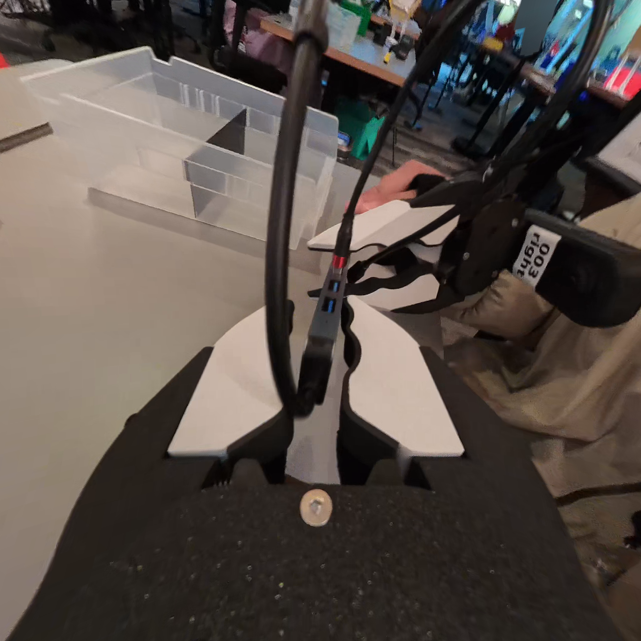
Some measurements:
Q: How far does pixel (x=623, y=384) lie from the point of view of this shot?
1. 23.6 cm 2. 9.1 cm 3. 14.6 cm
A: 1. 23.6 cm
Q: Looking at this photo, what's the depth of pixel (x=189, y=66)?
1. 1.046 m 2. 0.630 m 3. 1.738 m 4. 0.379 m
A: 4. 0.379 m
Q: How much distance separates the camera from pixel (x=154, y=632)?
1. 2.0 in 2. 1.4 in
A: 2. 1.4 in
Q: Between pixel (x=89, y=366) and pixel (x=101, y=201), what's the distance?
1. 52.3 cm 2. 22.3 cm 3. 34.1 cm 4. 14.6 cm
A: 2. 22.3 cm
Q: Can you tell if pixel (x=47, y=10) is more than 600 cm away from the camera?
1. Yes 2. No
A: 2. No
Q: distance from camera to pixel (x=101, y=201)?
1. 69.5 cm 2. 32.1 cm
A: 2. 32.1 cm
